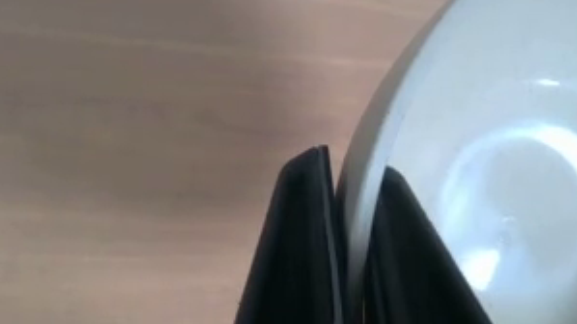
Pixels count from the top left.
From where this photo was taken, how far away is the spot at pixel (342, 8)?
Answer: 35.5 cm
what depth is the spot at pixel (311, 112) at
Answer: 33.2 cm
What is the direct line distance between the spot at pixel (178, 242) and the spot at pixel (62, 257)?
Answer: 5.2 cm
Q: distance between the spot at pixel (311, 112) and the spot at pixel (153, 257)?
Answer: 11.0 cm
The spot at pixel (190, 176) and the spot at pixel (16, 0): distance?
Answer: 11.9 cm
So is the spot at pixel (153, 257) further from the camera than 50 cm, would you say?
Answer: no
